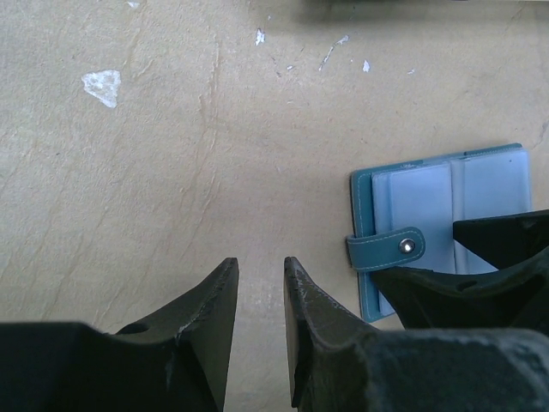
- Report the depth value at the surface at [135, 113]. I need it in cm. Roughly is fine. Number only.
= 16
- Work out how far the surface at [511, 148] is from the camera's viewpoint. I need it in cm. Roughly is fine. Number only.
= 25
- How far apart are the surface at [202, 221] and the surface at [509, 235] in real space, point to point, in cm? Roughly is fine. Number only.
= 19
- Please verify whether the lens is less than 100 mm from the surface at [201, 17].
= no
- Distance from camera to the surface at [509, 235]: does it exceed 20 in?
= no
